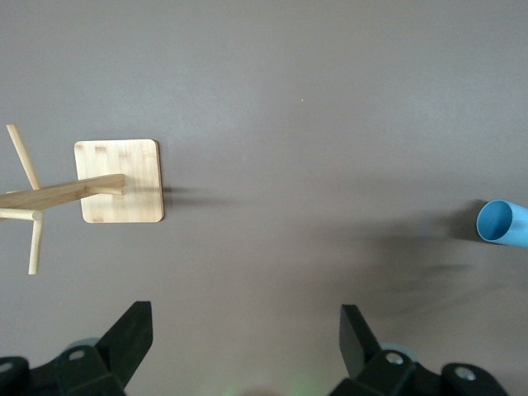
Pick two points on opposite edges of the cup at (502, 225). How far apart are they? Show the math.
Actual span ≈ 7.9 cm
Endpoints: (500, 244), (505, 200)
Span in pixels = sqrt((505 - 500)^2 + (244 - 200)^2) = 44 px
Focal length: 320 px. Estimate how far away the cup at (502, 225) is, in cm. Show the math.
Depth = focal length * actual span / span in pixels = 320 * 7.9 / 44 = 57.5 cm
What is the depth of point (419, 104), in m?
0.577
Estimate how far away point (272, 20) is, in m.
0.560
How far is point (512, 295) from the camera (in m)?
0.634
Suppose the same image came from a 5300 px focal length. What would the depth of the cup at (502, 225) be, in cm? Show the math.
Depth = focal length * actual span / span in pixels = 5300 * 7.9 / 44 = 951.6 cm
